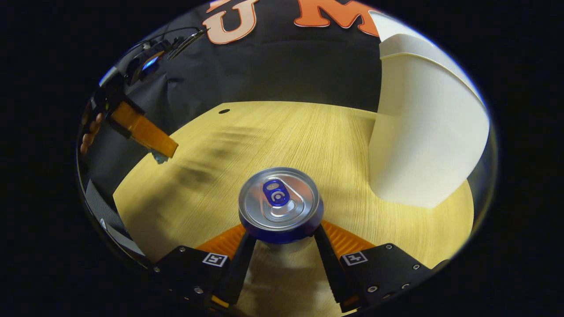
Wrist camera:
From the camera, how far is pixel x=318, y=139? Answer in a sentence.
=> Pixel x=318, y=139 appears at a camera distance of 0.324 metres.
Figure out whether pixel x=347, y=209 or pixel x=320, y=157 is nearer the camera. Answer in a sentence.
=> Checking pixel x=320, y=157 against pixel x=347, y=209, the one with less depth is pixel x=347, y=209.
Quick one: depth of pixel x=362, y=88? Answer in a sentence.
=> As far as I can tell, pixel x=362, y=88 is 0.365 metres from the camera.
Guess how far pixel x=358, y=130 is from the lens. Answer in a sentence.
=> The camera sees pixel x=358, y=130 at a depth of 0.344 metres.
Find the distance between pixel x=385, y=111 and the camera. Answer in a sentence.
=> The depth of pixel x=385, y=111 is 0.167 metres.
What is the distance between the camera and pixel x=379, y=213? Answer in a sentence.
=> The camera sees pixel x=379, y=213 at a depth of 0.178 metres.
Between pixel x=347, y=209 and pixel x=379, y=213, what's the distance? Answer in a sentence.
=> The 3D distance between pixel x=347, y=209 and pixel x=379, y=213 comes to 0.063 metres.
